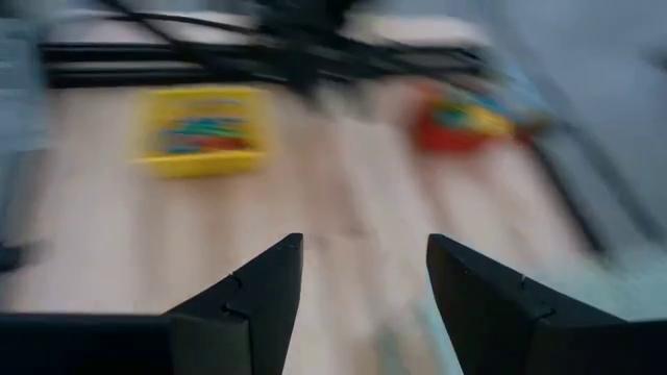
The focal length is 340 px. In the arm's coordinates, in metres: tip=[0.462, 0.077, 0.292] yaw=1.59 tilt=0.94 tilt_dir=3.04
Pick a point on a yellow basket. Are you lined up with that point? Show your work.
Yellow basket: at (172, 104)
Spot straight below the gripper: (296, 358)
Gap right in the image ≈ -0.190 m
Gap up in the image ≈ 0.299 m
Image right, in the arm's axes = (cos(yaw), sin(yaw)) = (cos(1.59), sin(1.59)) = (-0.019, 1.000)
Image up, in the arm's axes = (-sin(yaw), cos(yaw)) = (-1.000, -0.019)
Move = gap right × image right + gap up × image up = -0.190 × (-0.019, 1.000) + 0.299 × (-1.000, -0.019) = (-0.295, -0.196) m
Goal = tip + move = (0.462, 0.077) + (-0.295, -0.196) = (0.167, -0.119) m
Distance to move = √((-0.295)² + (-0.196)²) = 0.354 m
Lined up (within 0.02 m)? 0.354 ≥ 0.02, so no
